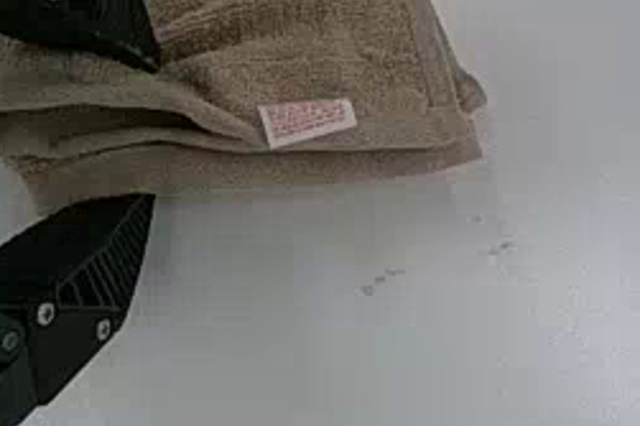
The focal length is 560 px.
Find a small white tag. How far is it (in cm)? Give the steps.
Pixel: (297, 123)
Endpoints: (265, 126), (356, 118)
Apparent span = √((356 - 265)² + (126 - 118)²) = 91 px
Physical span ≈ 3.2 cm
Depth = focal length × physical span / apparent span = 560 × 3.2 / 91 = 19.7 cm
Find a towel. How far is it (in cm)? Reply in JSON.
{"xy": [312, 90], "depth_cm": 19.4}
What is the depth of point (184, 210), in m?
0.19
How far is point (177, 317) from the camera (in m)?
0.18
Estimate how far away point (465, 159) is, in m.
0.21
